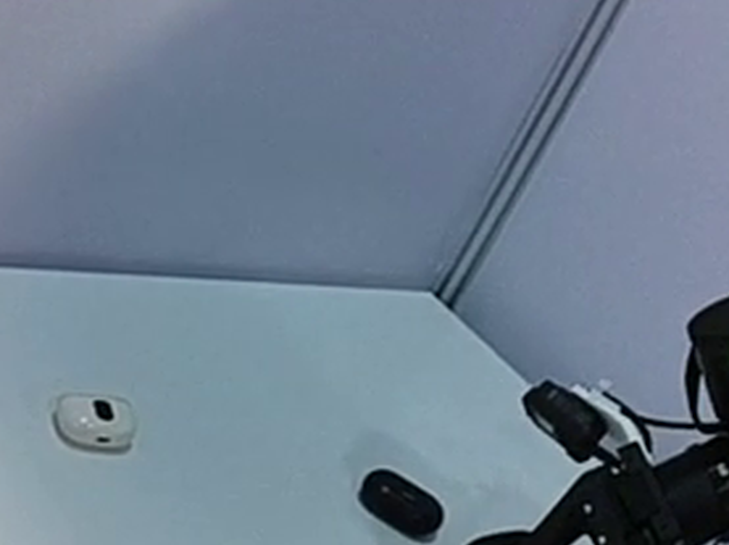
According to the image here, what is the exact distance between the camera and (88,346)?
66.1 cm

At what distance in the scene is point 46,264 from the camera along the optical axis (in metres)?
0.734

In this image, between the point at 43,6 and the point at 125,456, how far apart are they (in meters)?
0.322

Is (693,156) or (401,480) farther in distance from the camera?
(693,156)

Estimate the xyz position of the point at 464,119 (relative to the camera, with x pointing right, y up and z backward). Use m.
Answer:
(0.111, 0.168, -0.977)

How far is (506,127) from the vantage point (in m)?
1.038

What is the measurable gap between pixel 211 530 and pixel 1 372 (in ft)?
0.600

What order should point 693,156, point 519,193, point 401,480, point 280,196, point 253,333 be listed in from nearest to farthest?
point 401,480 → point 253,333 → point 280,196 → point 693,156 → point 519,193

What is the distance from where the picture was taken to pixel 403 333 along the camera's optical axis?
3.140 feet

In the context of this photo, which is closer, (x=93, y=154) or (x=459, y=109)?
(x=93, y=154)

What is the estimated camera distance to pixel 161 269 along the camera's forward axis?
827mm

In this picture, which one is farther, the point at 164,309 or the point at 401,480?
the point at 164,309

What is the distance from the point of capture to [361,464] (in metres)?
0.699

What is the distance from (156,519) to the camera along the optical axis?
53.7cm

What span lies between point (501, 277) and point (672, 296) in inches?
9.09

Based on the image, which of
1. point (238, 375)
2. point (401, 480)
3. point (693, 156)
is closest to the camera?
point (401, 480)

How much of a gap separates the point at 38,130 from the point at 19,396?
21.1 cm

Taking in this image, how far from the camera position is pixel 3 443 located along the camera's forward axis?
523 millimetres

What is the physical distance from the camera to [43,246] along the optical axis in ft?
2.369

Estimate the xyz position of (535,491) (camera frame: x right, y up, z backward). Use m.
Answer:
(0.156, -0.198, -0.791)

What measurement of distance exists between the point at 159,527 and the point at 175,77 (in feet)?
1.193

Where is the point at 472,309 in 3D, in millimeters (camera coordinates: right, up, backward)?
(137, -47, -1134)

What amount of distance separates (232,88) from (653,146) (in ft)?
1.614
